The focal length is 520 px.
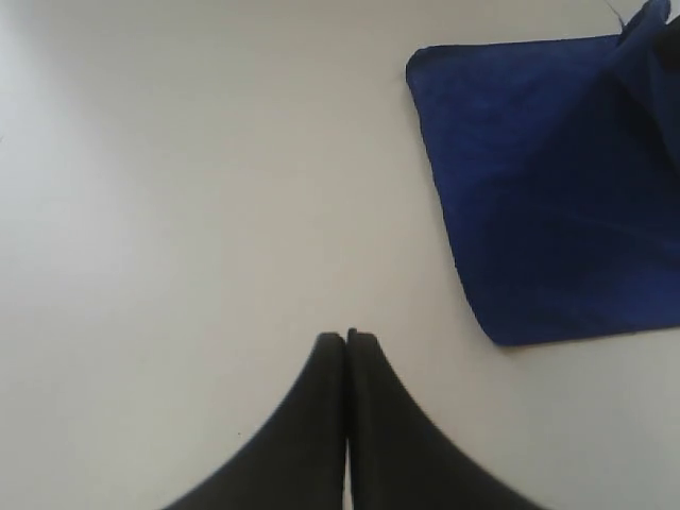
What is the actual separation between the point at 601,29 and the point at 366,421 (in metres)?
0.56

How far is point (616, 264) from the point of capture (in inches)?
15.08

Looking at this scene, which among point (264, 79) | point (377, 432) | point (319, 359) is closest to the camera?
point (377, 432)

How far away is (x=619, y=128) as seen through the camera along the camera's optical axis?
1.458ft

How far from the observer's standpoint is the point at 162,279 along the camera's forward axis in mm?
395

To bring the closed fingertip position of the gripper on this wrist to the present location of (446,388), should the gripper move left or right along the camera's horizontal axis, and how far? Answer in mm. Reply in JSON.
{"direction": "right", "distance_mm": 70}

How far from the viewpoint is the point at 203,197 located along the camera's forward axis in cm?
43.4

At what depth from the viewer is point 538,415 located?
339 millimetres

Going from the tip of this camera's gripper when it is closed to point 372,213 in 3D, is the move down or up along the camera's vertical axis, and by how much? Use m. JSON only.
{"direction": "up", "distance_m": 0.047}

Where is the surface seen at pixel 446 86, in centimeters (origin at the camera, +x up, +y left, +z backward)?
(13.4, -10.0, -48.4)

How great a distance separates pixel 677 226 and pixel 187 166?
1.279 feet

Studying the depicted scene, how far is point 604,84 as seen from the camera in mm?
470

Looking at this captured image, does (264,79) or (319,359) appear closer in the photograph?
(319,359)

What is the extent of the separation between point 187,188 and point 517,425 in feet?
1.01

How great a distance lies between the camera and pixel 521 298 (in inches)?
14.75

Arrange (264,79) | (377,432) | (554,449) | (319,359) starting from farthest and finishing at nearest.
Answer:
1. (264,79)
2. (554,449)
3. (319,359)
4. (377,432)

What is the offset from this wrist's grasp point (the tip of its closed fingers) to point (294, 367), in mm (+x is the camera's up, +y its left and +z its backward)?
(-61, 31, -238)

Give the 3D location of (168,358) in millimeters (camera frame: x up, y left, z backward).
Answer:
(-88, 117, -363)

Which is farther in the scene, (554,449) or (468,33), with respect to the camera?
(468,33)

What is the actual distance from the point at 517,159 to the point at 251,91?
9.85 inches

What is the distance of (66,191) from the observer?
43.9 centimetres

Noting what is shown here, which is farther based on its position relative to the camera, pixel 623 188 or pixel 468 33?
pixel 468 33

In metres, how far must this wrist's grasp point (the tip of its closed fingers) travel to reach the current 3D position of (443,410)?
0.25

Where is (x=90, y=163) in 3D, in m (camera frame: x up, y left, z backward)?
(0.059, 0.213, -0.455)

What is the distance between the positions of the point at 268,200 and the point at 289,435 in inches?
14.27

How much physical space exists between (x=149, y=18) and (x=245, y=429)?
17.10 inches

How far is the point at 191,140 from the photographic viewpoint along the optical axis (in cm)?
46.6
